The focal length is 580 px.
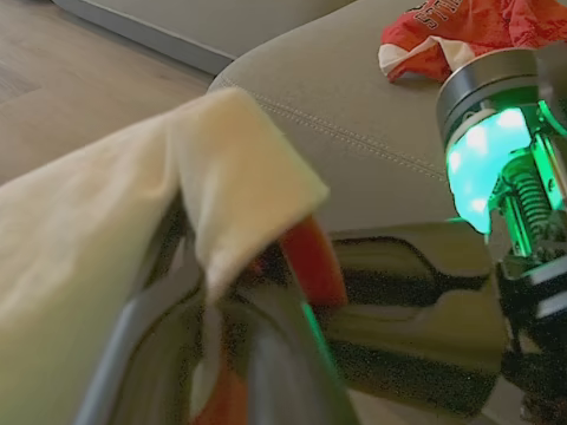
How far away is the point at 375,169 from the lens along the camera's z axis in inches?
22.38

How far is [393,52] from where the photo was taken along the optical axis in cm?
58.5

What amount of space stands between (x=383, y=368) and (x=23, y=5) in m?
1.951

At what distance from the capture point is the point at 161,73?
1.390 m

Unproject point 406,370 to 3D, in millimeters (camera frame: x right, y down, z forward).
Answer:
(26, 34, 136)

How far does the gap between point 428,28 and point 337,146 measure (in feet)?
0.499

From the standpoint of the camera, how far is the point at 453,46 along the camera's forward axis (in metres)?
0.563

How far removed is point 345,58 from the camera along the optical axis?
650mm

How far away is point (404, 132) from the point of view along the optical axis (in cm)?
56.0

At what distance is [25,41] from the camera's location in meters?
1.523

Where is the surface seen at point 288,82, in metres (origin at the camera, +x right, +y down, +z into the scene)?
(0.004, -0.148, 0.643)

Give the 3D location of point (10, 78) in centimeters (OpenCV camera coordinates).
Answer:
(-68.8, -33.2, 135.9)

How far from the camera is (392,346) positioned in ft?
0.438

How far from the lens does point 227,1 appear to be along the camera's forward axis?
44.49 inches
